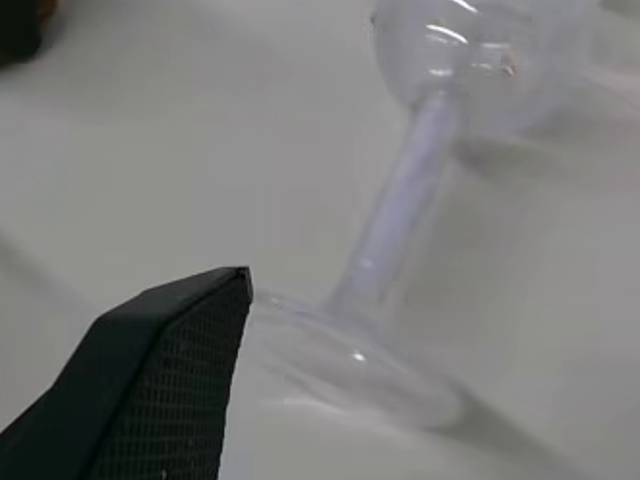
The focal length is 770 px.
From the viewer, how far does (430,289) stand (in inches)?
9.21

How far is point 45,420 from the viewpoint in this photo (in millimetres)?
68

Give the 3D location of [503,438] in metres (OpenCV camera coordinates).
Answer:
(0.049, 0.053, 0.203)

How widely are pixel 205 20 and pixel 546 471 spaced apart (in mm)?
224

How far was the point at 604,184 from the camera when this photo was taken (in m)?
0.24

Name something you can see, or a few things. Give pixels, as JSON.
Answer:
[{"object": "clear stemmed wine glass", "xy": [451, 62]}]

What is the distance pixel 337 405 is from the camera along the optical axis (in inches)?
8.77

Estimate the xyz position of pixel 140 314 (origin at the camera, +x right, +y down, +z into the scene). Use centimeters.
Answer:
(-1.8, 0.7, 8.1)

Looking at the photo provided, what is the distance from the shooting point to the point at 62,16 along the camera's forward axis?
34.2 cm

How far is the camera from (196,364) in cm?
8.5

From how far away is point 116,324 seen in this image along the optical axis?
80 millimetres

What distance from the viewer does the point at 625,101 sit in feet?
0.83

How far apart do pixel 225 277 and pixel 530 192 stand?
0.542 feet
